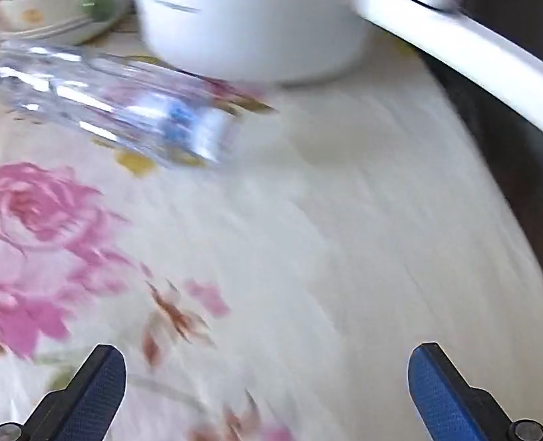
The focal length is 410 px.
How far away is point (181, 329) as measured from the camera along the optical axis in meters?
0.203

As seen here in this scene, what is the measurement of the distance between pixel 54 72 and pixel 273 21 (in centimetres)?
15.9

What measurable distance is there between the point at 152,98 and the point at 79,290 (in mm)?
122

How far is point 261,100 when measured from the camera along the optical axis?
0.313 metres

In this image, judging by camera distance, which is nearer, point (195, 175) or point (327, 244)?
point (327, 244)

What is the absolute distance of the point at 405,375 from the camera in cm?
19.3

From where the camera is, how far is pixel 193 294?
0.707 feet

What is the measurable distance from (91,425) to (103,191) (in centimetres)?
19.5

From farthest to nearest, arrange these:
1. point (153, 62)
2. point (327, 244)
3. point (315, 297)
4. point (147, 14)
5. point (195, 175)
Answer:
1. point (153, 62)
2. point (147, 14)
3. point (195, 175)
4. point (327, 244)
5. point (315, 297)

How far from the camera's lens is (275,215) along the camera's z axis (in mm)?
249

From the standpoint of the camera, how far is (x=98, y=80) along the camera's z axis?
0.244m

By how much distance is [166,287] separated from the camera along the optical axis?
217 millimetres

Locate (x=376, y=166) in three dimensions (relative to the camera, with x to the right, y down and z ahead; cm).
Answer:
(7.3, -3.8, 27.7)

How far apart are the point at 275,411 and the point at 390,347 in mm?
69

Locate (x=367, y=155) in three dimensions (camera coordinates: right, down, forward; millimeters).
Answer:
(68, -46, 283)

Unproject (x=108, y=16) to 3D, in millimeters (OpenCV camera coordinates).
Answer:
(-142, -181, 310)

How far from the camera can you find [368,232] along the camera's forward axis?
0.802 feet

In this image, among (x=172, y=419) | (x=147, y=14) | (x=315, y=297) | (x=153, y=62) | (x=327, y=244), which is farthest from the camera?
(x=153, y=62)

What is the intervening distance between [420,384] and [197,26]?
26.9 centimetres

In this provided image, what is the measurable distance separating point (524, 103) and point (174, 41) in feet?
0.837

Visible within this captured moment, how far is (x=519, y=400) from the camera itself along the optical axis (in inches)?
7.17

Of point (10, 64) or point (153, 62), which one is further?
point (153, 62)
